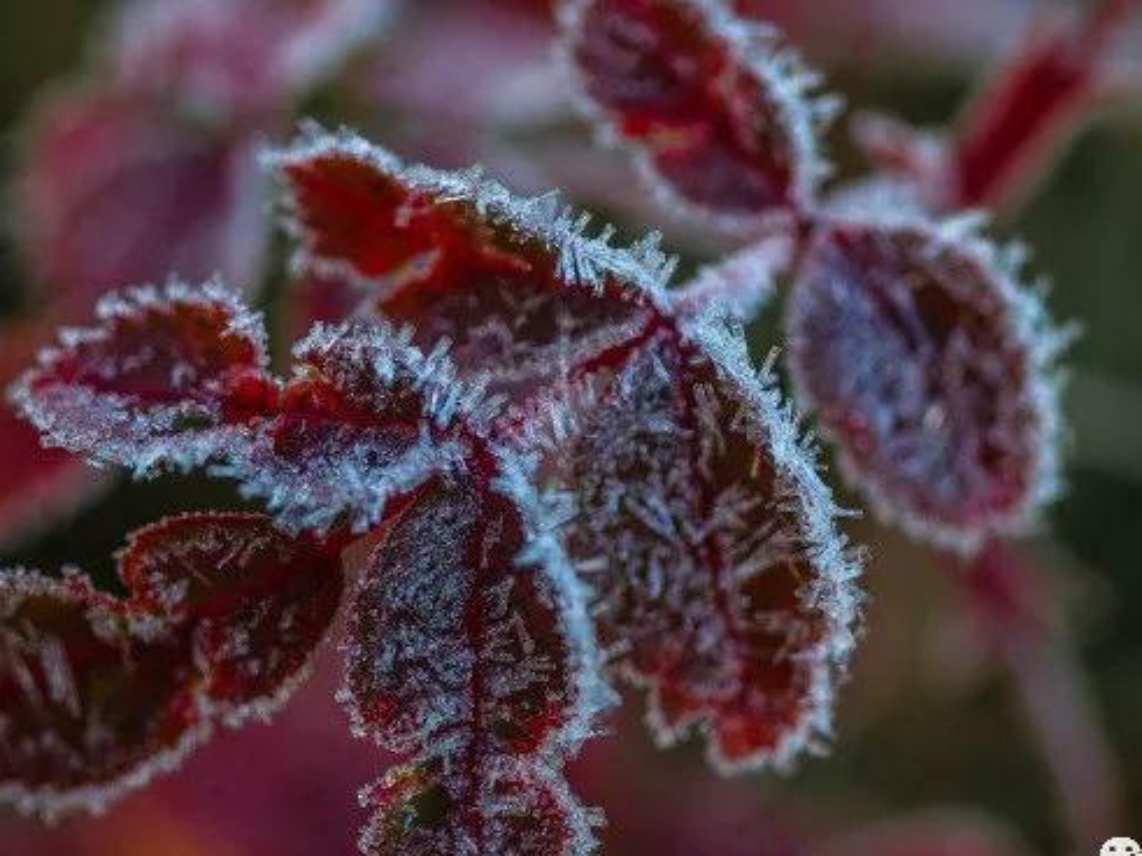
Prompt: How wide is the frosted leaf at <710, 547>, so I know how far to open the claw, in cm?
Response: around 0.9 cm

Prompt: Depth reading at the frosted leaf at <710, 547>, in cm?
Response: around 9.5 cm

